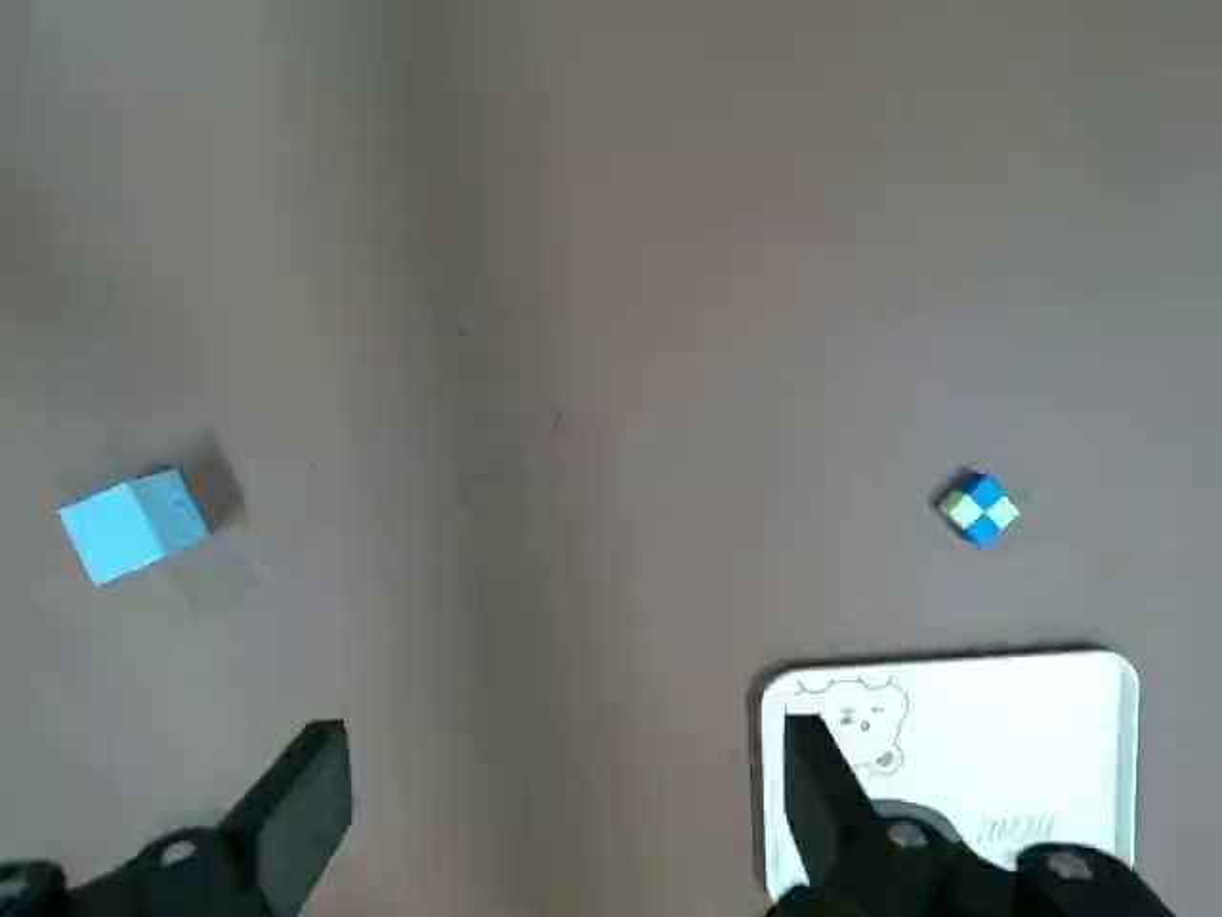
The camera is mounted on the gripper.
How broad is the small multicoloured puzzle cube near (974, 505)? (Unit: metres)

0.051 meters

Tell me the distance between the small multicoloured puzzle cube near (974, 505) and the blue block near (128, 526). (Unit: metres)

0.626 meters

